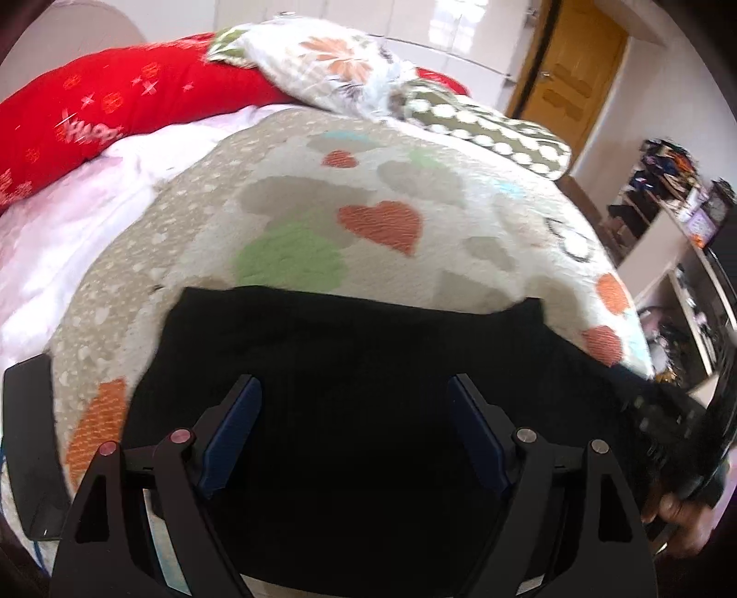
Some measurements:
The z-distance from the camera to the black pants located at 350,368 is 6 in.
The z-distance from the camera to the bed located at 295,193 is 12 in.
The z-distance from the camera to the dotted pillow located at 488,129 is 19 in.
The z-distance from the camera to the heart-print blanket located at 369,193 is 12 in.
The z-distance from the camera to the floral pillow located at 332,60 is 17 in.
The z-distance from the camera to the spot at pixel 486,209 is 14 in.
